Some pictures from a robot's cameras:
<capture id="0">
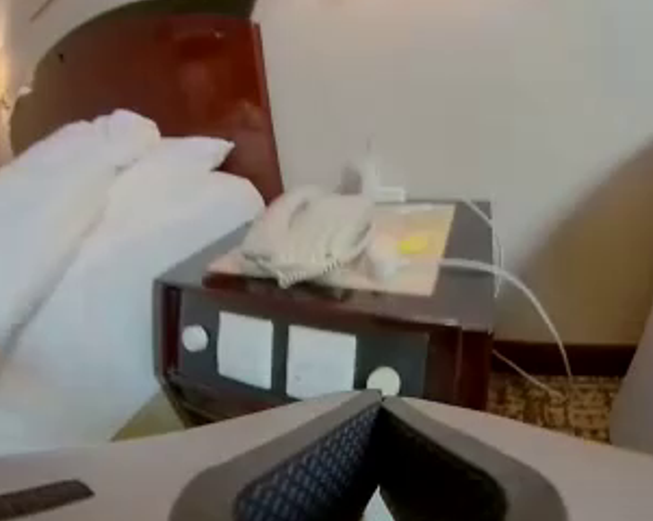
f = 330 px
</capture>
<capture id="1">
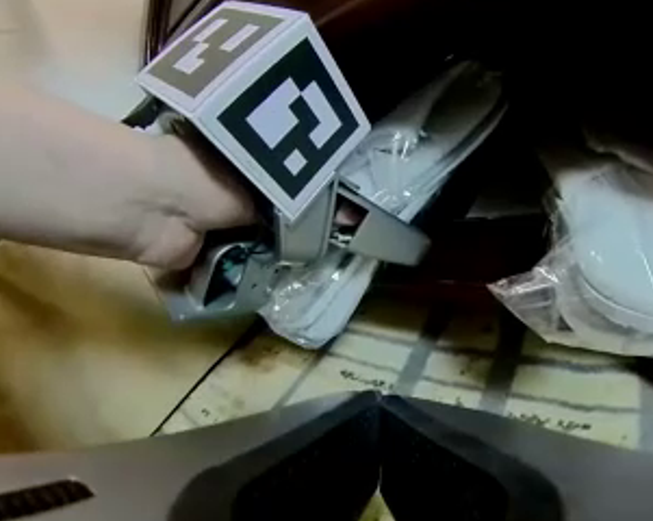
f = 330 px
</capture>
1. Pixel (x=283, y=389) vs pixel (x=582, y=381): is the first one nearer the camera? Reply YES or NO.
NO
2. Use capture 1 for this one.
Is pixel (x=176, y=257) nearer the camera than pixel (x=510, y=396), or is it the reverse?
Pixel (x=176, y=257) is nearer.
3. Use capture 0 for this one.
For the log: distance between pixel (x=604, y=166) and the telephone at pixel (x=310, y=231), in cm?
Around 61.4 cm, point to point.
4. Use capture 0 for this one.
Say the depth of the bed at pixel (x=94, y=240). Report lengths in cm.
Estimated at 48.0 cm.
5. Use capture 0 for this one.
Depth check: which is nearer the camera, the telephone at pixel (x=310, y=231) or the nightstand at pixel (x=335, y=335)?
I'd say the nightstand.
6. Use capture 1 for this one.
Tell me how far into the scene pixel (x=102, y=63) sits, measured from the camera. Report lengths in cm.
About 30.2 cm from the camera.
